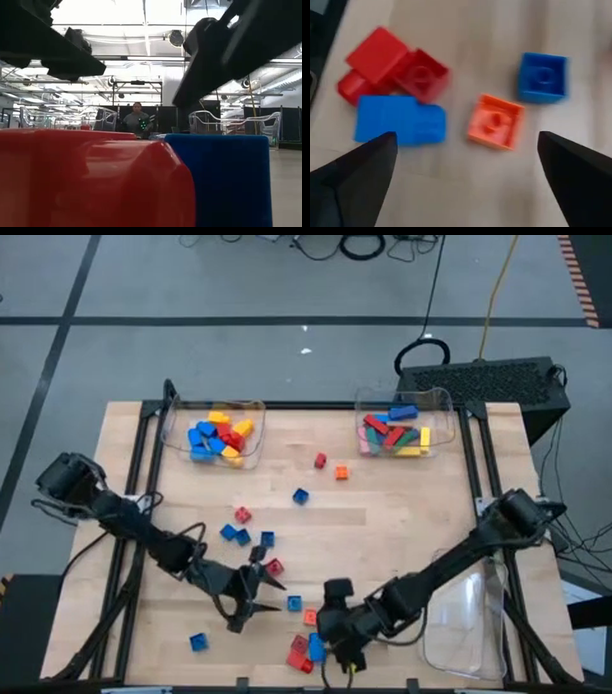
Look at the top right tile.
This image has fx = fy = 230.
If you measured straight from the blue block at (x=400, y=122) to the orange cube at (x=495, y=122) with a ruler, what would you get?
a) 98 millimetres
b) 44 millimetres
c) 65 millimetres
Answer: c) 65 millimetres
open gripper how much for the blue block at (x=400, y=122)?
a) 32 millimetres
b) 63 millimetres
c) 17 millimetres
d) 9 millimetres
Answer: a) 32 millimetres
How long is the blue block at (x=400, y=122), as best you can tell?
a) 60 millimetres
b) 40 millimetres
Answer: a) 60 millimetres
